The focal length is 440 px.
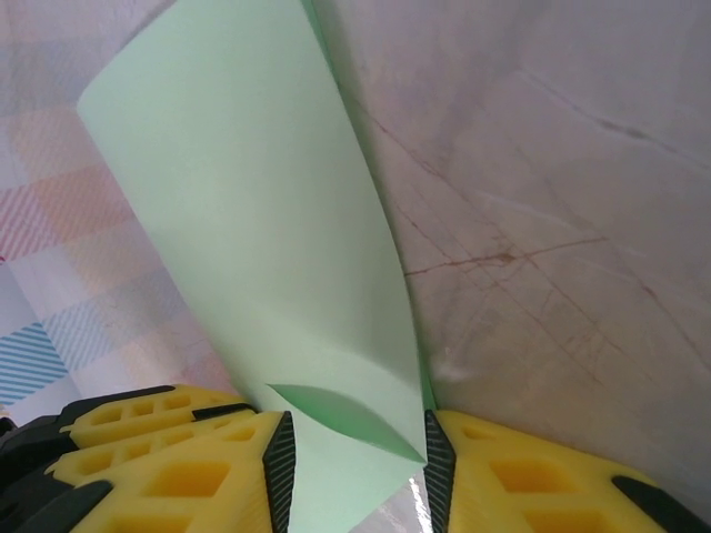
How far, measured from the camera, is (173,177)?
0.408ft

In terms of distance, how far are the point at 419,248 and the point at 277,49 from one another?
0.045m

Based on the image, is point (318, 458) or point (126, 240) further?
point (126, 240)

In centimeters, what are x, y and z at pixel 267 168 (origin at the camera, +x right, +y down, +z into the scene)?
(-1.8, -2.2, 9.6)

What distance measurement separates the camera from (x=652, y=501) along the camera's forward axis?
0.056 meters

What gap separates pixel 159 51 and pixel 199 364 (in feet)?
0.418

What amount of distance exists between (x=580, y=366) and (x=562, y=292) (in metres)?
0.013

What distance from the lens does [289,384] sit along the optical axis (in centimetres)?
13.2

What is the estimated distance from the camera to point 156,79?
11.1 cm

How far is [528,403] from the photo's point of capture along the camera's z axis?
76 millimetres

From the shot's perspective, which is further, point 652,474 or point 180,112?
point 180,112

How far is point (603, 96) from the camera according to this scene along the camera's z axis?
5.0cm

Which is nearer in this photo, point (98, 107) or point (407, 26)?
point (407, 26)

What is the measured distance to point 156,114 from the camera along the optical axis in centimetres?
11.8

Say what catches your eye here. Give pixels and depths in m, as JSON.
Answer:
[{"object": "paper", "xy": [256, 200], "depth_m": 0.104}]

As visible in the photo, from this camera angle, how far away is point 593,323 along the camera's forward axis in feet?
0.204

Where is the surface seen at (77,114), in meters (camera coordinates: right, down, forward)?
(-0.102, -0.057, 0.161)

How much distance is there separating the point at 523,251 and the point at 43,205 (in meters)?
0.291
